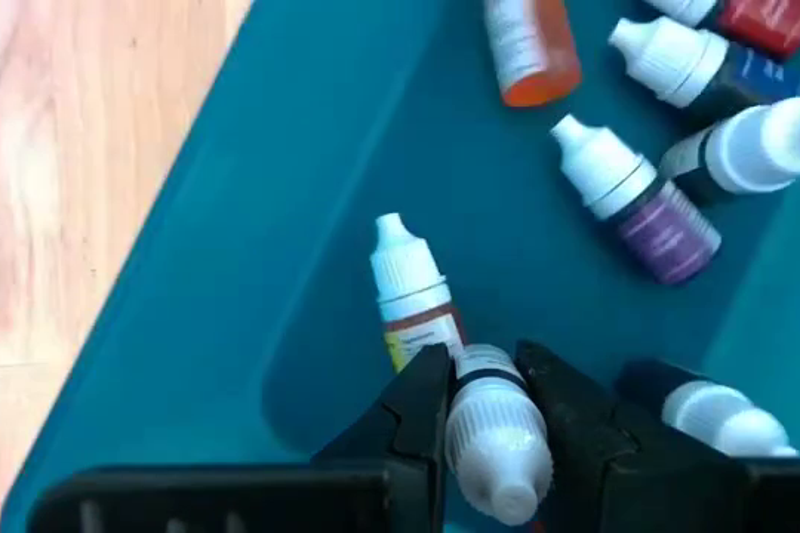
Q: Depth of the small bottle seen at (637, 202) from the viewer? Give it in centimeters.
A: roughly 12.2 centimeters
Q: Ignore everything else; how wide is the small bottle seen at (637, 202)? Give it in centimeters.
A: roughly 1.8 centimeters
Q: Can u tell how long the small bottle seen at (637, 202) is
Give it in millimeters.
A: roughly 54 millimeters
